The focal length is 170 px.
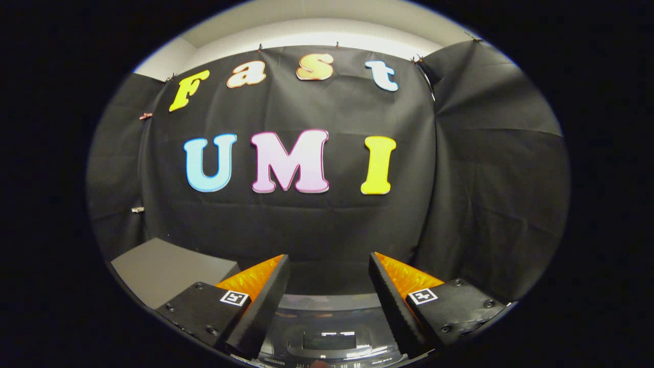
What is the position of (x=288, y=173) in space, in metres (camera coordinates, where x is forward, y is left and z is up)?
(0.725, 0.183, 0.091)

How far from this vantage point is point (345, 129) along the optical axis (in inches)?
28.46

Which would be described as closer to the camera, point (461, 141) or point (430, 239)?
point (461, 141)

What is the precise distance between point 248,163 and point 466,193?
102.2cm

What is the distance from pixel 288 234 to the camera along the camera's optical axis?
29.92 inches

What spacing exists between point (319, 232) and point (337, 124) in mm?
589

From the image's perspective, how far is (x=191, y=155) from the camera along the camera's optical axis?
639mm

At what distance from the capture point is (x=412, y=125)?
75.4 cm

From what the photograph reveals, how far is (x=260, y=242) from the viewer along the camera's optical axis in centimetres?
75.1

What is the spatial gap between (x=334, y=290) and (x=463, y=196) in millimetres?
915

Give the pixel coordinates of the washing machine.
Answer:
[327, 327]

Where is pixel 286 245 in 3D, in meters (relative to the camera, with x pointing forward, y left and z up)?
(0.766, 0.212, -0.308)

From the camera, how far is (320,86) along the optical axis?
2.221ft

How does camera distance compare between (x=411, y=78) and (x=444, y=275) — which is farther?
(x=411, y=78)

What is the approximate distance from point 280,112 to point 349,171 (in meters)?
0.456

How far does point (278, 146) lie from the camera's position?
27.66 inches

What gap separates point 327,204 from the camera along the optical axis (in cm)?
75.8
